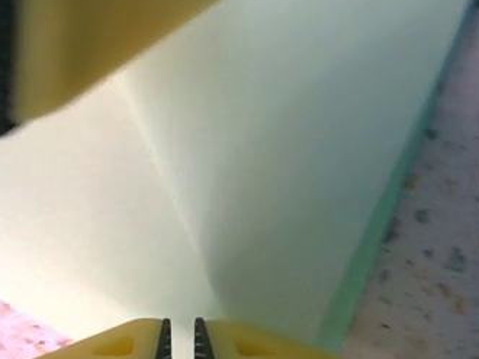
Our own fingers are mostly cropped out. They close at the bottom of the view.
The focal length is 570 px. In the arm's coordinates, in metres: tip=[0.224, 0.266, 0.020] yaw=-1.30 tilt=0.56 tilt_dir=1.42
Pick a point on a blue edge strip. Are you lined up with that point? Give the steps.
Blue edge strip: pixel (344, 303)
Where the gripper would land: (206, 322)
Gap right in the image ≈ 0.022 m
Gap up in the image ≈ 0.007 m
Image right, in the arm's axes = (cos(yaw), sin(yaw)) = (cos(-1.30), sin(-1.30)) = (0.267, -0.964)
Image up, in the arm's axes = (-sin(yaw), cos(yaw)) = (0.964, 0.267)
Move = gap right × image right + gap up × image up = 0.022 × (0.267, -0.964) + 0.007 × (0.964, 0.267) = (0.013, -0.019) m
New position = tip + move = (0.224, 0.266) + (0.013, -0.019) = (0.237, 0.247) m
Distance to move = √(0.013² + (-0.019)²) = 0.023 m
Lined up (within 0.02 m)? 0.023 ≥ 0.02, so no
